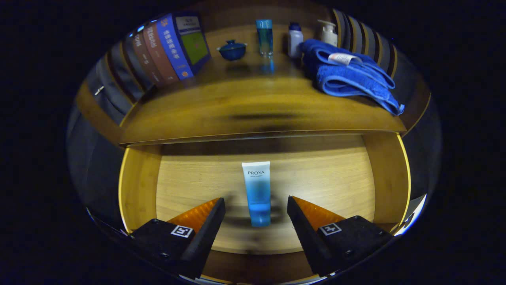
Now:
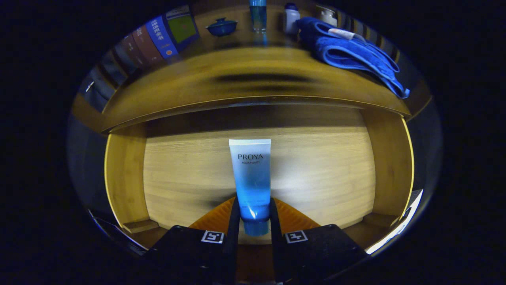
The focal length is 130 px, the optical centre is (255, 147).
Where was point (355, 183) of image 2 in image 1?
[355, 199]
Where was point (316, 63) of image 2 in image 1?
[317, 94]
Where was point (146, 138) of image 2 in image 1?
[161, 156]
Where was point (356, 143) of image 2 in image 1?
[355, 163]
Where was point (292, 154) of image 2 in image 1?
[296, 176]
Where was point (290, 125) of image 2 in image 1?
[295, 150]
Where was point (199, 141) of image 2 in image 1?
[213, 163]
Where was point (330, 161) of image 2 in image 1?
[331, 180]
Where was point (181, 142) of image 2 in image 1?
[196, 163]
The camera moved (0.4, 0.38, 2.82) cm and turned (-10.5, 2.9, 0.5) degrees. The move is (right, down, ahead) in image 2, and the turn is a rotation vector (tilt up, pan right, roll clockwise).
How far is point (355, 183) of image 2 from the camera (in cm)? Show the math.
Match in image 1: (355, 199)
Lens distortion: too large to triangulate
Estimated depth: about 17.4 cm
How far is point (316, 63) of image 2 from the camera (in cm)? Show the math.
Match in image 1: (317, 94)
Lens distortion: too large to triangulate
Estimated depth: about 10.8 cm
